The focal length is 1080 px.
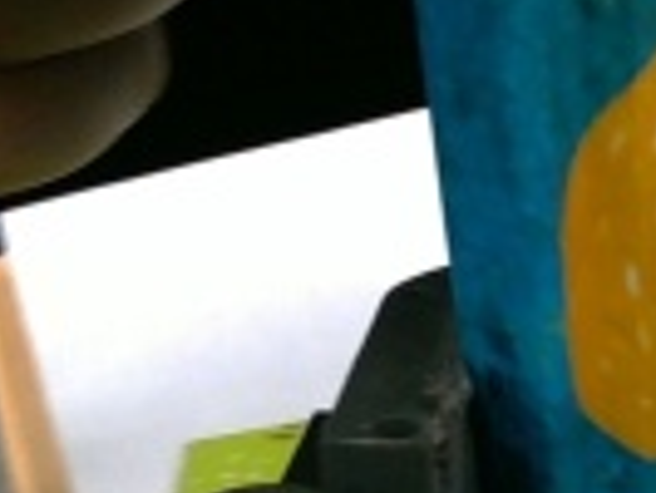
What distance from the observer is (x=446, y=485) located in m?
0.07

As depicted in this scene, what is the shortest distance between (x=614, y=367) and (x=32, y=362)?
1.007 ft

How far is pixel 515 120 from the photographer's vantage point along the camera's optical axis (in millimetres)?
70

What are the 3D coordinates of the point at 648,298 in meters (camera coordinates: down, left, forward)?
(0.004, -0.024, 0.078)

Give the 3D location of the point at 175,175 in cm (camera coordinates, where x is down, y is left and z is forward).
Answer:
(-2.8, 5.7, 45.3)

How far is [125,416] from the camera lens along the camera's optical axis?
0.33 metres

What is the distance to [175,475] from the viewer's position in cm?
29.8

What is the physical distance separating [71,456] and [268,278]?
93mm

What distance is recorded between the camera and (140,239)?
415mm

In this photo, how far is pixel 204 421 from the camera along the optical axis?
0.32m

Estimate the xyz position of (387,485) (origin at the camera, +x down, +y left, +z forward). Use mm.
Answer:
(16, -4, 73)

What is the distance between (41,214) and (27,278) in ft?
0.15

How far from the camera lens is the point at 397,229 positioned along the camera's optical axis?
0.40 metres

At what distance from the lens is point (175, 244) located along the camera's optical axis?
410 mm

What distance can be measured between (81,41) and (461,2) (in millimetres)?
68

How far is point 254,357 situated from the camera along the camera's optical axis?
34.5 cm
